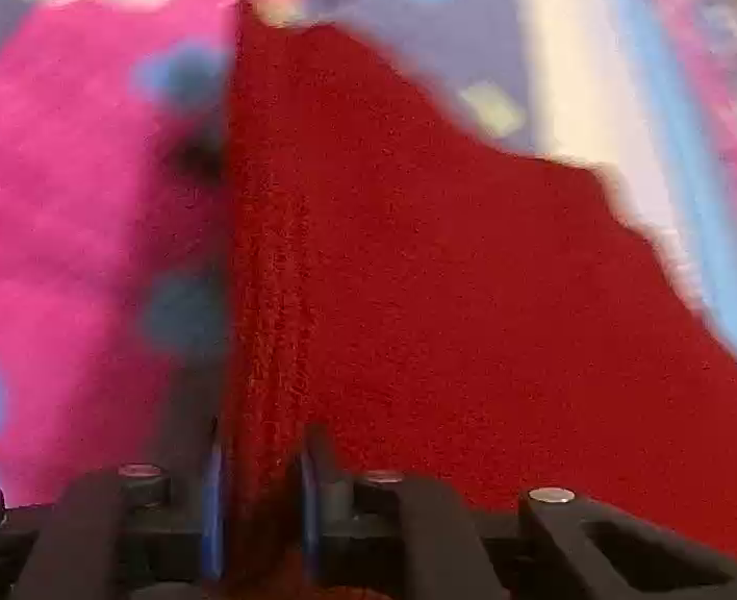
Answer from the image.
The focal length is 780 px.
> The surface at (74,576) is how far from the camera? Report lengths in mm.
About 73 millimetres
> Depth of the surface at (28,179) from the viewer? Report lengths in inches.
About 9.8 inches
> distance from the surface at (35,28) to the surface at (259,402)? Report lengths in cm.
About 21.0 centimetres
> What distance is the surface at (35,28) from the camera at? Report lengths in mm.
About 282 millimetres
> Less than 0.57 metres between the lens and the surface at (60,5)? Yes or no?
Yes
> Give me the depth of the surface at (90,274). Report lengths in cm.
About 24.9 centimetres
